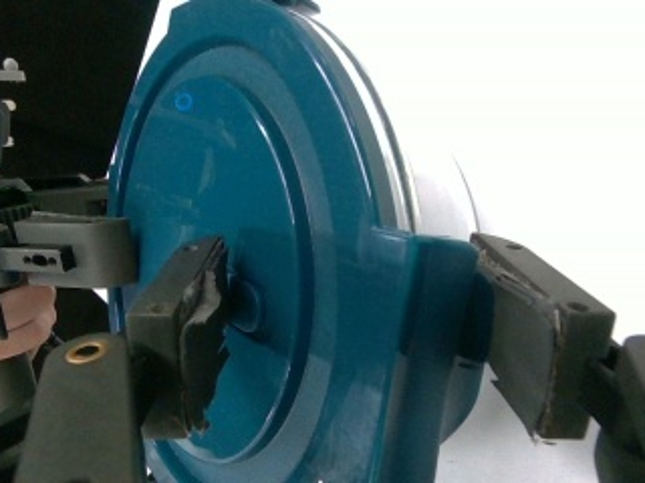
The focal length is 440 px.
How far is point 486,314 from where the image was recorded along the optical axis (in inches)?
3.24

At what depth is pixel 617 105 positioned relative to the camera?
0.13 metres

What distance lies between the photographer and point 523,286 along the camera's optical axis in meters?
0.07

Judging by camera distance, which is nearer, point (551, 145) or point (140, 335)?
point (140, 335)

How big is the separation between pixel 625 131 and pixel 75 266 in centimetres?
17.5

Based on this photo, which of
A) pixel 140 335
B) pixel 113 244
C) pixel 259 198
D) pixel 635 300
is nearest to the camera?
pixel 140 335

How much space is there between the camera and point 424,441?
0.235 ft

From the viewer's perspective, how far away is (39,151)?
3.290ft

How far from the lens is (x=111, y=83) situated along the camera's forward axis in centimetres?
100.7

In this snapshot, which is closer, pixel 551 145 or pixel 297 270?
pixel 297 270

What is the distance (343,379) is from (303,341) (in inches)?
0.43

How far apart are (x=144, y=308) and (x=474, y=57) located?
0.505ft

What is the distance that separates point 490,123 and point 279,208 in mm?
105

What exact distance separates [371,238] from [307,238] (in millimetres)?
16

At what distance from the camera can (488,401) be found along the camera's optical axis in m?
0.14

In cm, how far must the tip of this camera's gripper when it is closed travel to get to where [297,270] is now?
3.5

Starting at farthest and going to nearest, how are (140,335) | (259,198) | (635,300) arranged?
(635,300) → (259,198) → (140,335)

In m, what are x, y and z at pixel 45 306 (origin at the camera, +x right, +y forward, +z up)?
(-0.136, 0.210, -0.032)

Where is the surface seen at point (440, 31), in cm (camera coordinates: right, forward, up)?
(4.8, 18.1, 8.7)

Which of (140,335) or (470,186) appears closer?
(140,335)

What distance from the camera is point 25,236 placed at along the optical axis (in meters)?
0.14

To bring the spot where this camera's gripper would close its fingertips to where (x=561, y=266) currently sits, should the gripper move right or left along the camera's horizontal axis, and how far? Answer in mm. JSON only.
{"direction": "right", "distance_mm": 64}

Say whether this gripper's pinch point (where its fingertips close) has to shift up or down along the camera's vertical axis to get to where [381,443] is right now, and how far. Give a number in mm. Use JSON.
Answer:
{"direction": "down", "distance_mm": 25}

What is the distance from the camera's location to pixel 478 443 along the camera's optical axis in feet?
0.45

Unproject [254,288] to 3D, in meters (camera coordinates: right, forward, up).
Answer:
(-0.014, 0.090, -0.010)

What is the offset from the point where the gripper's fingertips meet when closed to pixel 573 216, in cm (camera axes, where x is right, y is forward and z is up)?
(6.8, 1.8, 1.4)

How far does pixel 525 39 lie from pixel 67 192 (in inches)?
8.04
